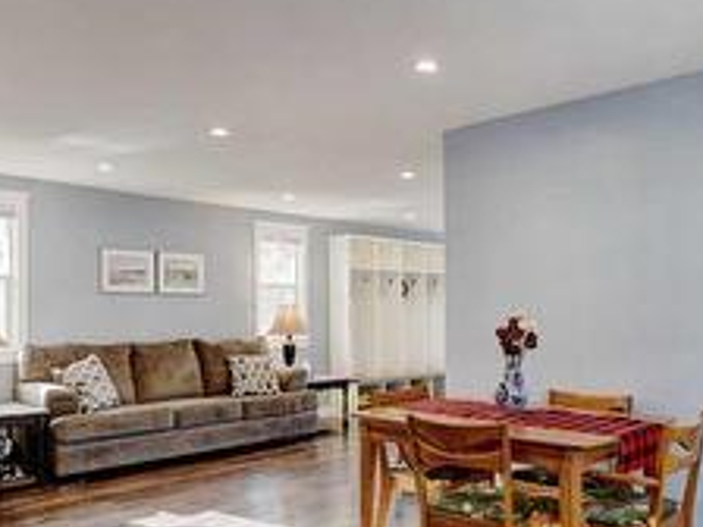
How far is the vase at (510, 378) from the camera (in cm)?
346.9
